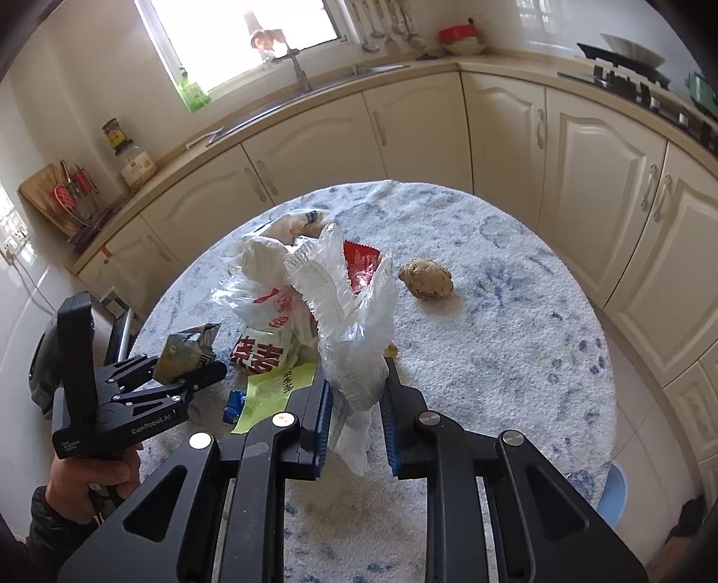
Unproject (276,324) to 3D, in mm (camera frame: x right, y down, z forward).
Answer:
(-57, 23, 202)

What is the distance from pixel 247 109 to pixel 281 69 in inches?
10.29

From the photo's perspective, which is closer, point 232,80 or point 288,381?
point 288,381

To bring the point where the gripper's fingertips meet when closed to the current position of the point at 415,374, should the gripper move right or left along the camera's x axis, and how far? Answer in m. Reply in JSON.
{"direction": "right", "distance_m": 0.044}

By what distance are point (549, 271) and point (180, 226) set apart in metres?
1.019

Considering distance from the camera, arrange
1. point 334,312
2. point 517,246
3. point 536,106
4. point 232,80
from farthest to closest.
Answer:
point 232,80 > point 536,106 > point 517,246 > point 334,312

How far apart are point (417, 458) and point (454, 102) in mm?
1176

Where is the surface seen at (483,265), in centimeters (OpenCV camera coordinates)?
(11.9, -2.6, 23.1)

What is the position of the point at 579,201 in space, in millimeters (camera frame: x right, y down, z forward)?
(721, -296, 623)

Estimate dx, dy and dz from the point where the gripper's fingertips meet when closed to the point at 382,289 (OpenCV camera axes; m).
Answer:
(0.010, -0.038, -0.023)

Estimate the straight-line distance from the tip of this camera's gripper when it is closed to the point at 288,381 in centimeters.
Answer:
7.3

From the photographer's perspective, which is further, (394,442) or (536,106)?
(536,106)

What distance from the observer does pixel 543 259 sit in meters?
0.213

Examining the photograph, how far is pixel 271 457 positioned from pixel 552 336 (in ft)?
0.673

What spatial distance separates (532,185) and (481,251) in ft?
2.817

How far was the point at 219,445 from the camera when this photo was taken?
6.8 centimetres

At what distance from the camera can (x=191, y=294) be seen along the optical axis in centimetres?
35.0

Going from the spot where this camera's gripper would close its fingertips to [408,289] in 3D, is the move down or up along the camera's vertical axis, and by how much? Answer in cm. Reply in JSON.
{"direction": "up", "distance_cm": 4.0}

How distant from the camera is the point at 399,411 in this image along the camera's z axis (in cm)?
8.4

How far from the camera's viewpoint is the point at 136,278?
0.811 meters

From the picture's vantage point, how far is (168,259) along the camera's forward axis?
873 millimetres

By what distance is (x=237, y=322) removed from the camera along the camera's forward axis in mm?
284

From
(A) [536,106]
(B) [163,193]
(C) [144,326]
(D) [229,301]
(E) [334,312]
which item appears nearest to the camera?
(E) [334,312]

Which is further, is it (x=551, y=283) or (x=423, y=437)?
(x=551, y=283)

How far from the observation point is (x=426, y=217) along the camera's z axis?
0.970ft

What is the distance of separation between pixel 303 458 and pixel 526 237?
0.273 meters

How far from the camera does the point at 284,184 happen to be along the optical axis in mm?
876
